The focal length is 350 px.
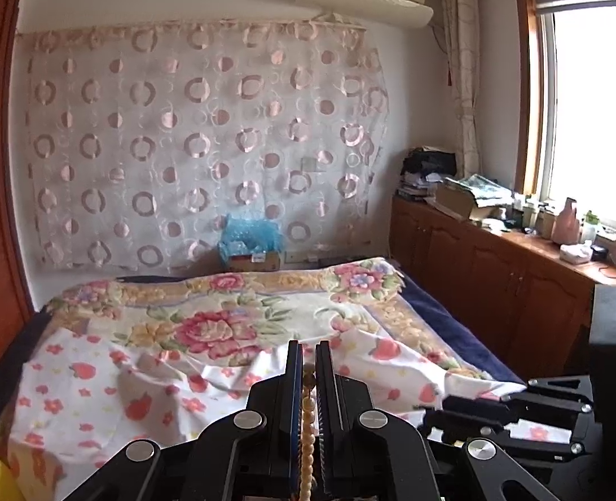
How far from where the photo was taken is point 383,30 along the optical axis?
6.337 feet

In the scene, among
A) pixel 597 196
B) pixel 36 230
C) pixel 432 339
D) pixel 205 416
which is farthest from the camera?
pixel 36 230

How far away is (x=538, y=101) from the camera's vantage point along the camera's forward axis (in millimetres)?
1565

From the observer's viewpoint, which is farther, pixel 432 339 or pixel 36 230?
pixel 36 230

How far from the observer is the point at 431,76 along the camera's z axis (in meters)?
2.122

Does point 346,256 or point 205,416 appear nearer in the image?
point 205,416

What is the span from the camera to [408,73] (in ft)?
6.821

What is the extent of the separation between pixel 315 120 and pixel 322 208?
55.0cm

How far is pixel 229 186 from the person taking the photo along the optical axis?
6.585 ft

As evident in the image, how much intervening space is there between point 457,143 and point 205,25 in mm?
1712

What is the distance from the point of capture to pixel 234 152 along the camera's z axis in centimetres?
193.9

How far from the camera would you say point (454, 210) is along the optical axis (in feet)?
5.878

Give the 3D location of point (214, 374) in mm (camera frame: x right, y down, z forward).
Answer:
(-249, 325, 854)

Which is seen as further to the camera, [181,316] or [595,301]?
[181,316]

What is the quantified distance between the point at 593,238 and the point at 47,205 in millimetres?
2930

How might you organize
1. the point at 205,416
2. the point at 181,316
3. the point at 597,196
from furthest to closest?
1. the point at 597,196
2. the point at 181,316
3. the point at 205,416

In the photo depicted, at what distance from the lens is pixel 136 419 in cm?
64.0

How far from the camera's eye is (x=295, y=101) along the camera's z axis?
1.933 m

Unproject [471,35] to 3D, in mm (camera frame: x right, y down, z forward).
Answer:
(1038, -1382, 1728)

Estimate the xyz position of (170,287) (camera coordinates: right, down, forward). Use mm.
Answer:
(-553, 146, 1311)

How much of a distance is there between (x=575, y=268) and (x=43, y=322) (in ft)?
6.480

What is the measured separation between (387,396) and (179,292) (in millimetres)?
890

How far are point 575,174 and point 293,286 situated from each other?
168.6 cm
